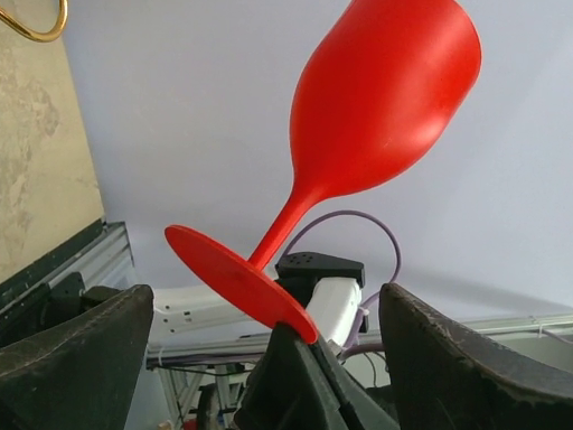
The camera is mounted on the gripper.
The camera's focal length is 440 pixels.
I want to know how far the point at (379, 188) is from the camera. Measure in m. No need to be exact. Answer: 0.81
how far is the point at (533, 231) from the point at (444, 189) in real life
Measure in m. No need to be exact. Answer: 0.18
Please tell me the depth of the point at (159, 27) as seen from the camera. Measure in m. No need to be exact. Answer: 0.76
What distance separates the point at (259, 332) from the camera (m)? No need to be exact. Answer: 0.92
